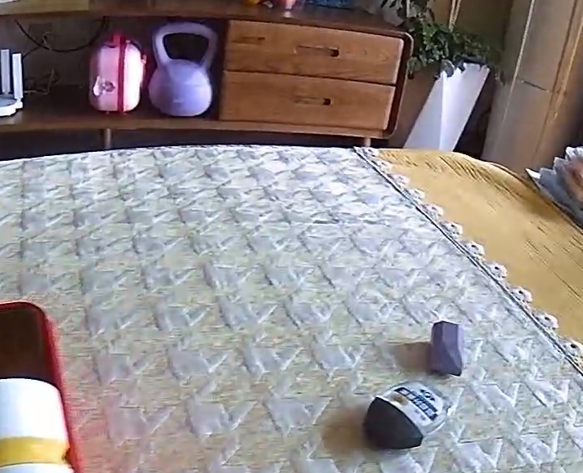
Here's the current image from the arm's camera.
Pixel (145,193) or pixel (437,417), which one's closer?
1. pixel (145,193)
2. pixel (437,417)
2
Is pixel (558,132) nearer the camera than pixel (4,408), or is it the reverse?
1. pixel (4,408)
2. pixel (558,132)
1
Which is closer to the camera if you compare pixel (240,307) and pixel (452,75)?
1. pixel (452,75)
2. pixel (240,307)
2
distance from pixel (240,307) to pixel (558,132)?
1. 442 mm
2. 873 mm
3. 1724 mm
3
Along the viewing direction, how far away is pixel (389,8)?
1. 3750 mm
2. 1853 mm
2
